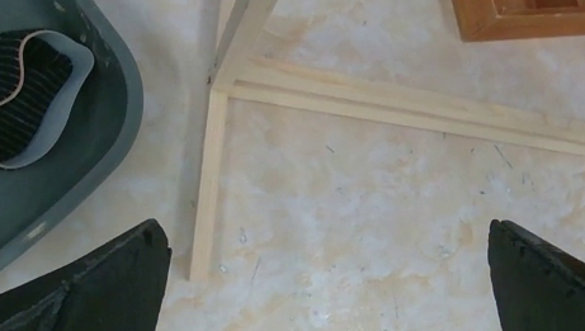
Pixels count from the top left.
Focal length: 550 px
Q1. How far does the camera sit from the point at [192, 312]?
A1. Looking through the camera, the point at [192, 312] is about 358 millimetres away.

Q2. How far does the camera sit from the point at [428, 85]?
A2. Looking through the camera, the point at [428, 85] is about 441 millimetres away.

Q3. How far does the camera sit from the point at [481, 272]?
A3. Looking through the camera, the point at [481, 272] is about 419 millimetres away.

